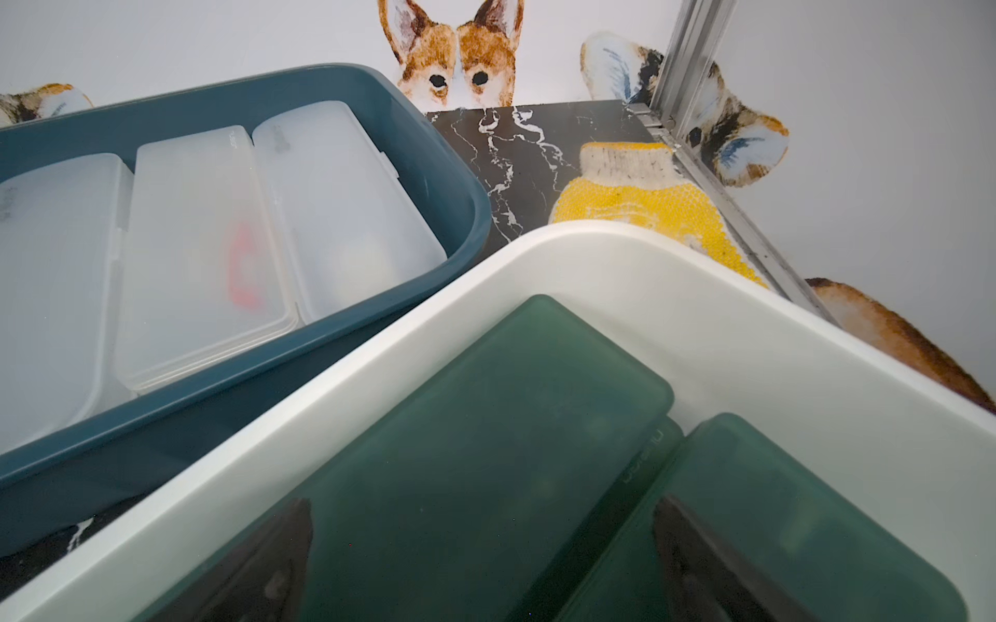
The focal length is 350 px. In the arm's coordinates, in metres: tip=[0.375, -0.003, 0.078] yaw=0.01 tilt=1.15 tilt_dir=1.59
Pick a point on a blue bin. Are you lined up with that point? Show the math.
Blue bin: pixel (112, 456)
Going straight down, the gripper lands at: (485, 515)
Gap right in the image: about -0.128 m
Gap up in the image: about 0.018 m
Image right, in the arm's axes = (cos(yaw), sin(yaw)) = (cos(0.01), sin(0.01)) = (1.000, 0.010)
Image up, in the arm's axes = (-sin(yaw), cos(yaw)) = (-0.010, 1.000)
Move = gap right * image right + gap up * image up = -0.128 * (1.000, 0.010) + 0.018 * (-0.010, 1.000) = (-0.128, 0.017) m
Goal = tip + move = (0.375, -0.003) + (-0.128, 0.017) = (0.247, 0.014) m
Distance to move = sqrt((-0.128)^2 + 0.017^2) = 0.129 m
Lined up (within 0.02 m)? 0.129 >= 0.02, so no
